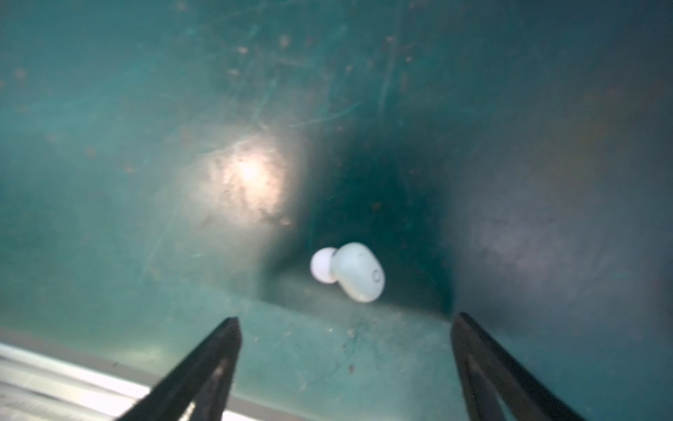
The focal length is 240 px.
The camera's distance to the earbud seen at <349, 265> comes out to 9.1 centimeters.
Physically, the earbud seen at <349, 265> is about 3.0 centimeters in length.
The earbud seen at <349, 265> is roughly 1.9 centimeters across.
